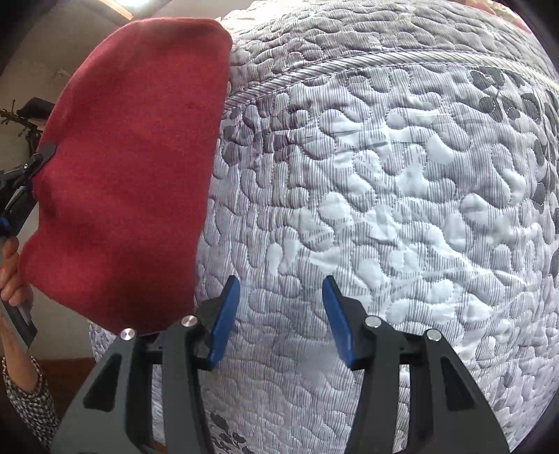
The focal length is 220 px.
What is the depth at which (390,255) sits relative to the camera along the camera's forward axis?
0.960 ft

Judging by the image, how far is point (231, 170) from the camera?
433 mm

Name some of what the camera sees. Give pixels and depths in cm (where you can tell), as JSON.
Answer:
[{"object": "grey quilted bedspread", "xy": [384, 196], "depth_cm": 29.8}, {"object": "hanging red cloth", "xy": [133, 168]}]

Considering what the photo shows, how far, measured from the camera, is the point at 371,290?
0.301m

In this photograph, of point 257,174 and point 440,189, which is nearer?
point 440,189

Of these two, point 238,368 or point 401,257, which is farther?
point 238,368

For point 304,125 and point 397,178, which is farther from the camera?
point 304,125

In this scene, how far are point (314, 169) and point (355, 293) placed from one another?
0.213m

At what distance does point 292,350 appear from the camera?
35.9 centimetres

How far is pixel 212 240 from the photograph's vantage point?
17.48 inches

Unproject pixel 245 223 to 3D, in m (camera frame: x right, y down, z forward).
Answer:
(-0.068, -0.013, 0.409)

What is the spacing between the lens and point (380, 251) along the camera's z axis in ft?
0.986

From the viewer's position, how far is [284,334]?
36.9 centimetres

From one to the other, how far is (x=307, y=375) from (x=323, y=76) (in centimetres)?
57.6

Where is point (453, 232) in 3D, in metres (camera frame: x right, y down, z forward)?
(0.264, 0.003, 0.249)

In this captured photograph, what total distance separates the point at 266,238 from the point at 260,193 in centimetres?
8.5

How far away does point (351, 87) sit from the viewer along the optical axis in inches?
12.23

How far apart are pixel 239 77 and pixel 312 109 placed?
21.5cm
